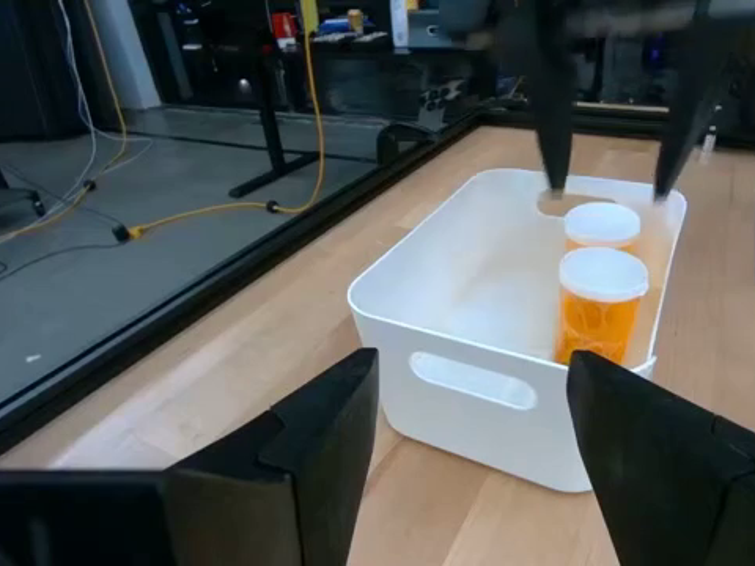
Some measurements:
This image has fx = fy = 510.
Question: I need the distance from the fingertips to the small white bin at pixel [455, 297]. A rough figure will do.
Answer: 25 cm

